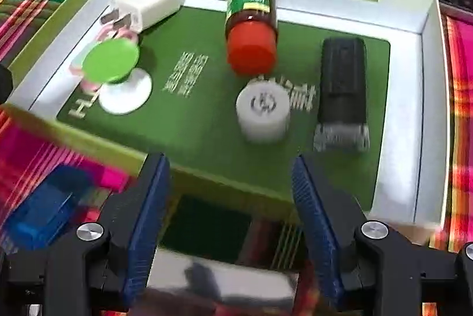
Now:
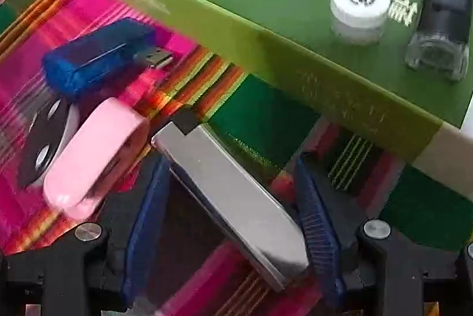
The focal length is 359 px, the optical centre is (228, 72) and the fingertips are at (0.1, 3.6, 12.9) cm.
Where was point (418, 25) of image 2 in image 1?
[319, 113]
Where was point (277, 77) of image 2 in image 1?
[207, 196]
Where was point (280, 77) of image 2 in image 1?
[210, 197]
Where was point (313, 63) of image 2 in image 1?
[235, 189]
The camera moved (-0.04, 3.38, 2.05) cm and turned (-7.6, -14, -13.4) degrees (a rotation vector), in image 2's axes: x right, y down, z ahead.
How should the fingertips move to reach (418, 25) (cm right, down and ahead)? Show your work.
Match in image 1: (319, 113)
Lens distortion: too large to triangulate
Depth ≈ 13.3 cm
Right of the camera ≈ 7.9 cm
Down from the camera ≈ -1.9 cm
From the fingertips = (right, down, depth) − fingertips = (7.9, -1.9, 13.3) − (0.1, 3.6, 12.9) = (7.8, -5.5, 0.4) cm
Is that point where the fingertips would close? no
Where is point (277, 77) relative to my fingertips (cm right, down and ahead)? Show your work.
Match in image 1: (207, 196)
Lens distortion: small
Without the rotation = (207, 196) rotated by (7.6, 14, 13.4) degrees = (272, 148)
Shift in y = 148 − 77 = 71 px
Pixels from centre = 148 − 72 = 76 px
Depth = (focal length × move down − pixels from centre × move ahead) / shift = (359 × 3.38 − 76 × 2.05) / 71 = (1213.42 − 155.8) / 71 = 1057.62 / 71 = 14.9 cm
Right of the camera = (x − centre x) × depth / focal length = (277 − 228) × 14.9 / 359 = 2.0 cm
Down from the camera = (y − centre y) × depth / focal length = (77 − 72) × 14.9 / 359 = 0.2 cm
From the fingertips = (right, down, depth) − fingertips = (2.0, 0.2, 14.9) − (0.1, 3.6, 12.9) = (1.9, -3.4, 2.0) cm
Is that point where the fingertips would close? no
